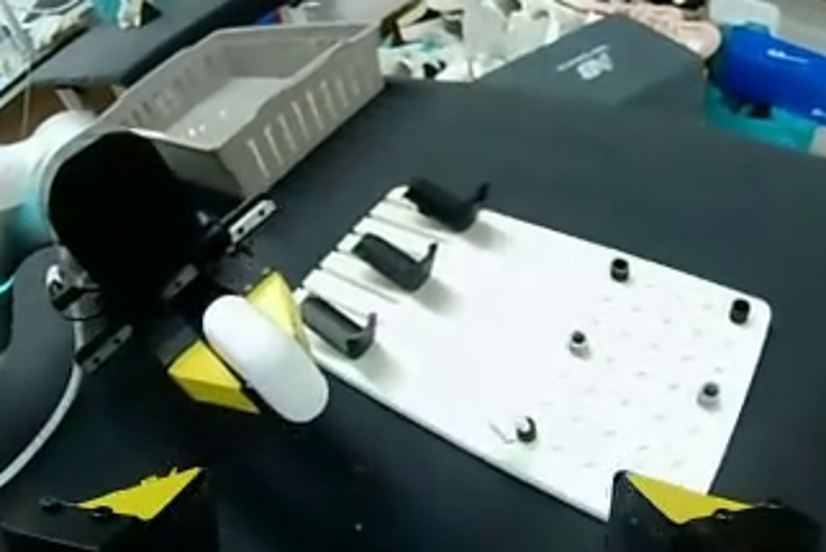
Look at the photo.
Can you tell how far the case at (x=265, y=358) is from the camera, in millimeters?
Its depth is about 183 mm.
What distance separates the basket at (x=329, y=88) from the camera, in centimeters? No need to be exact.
53 cm.
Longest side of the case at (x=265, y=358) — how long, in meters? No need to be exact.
Roughly 0.06 m at its longest.
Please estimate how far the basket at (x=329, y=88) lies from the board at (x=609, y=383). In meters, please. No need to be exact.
roughly 0.41 m
